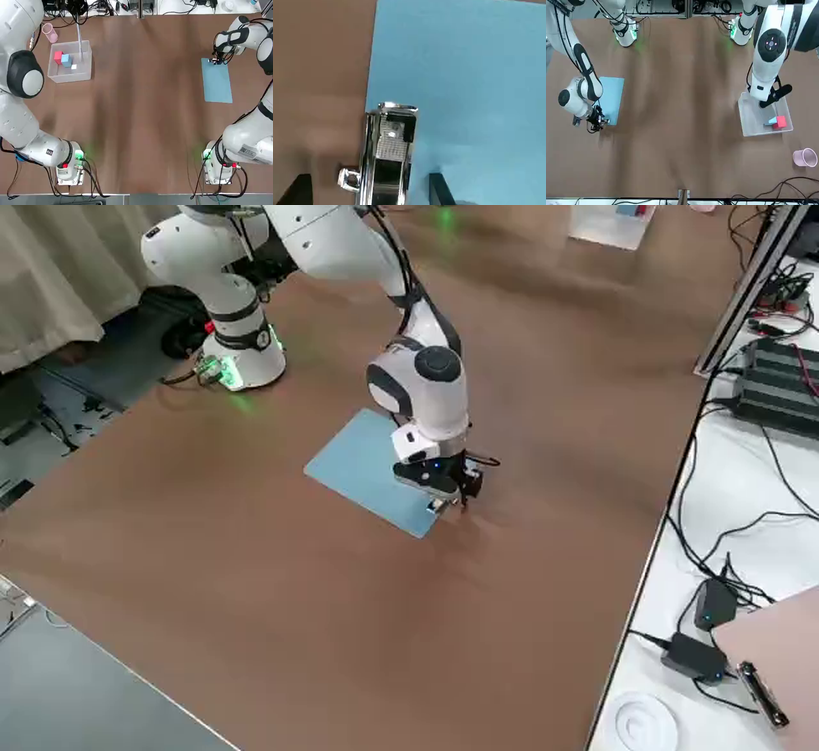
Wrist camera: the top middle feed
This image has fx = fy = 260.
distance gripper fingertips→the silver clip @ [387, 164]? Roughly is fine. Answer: 0.02 m.
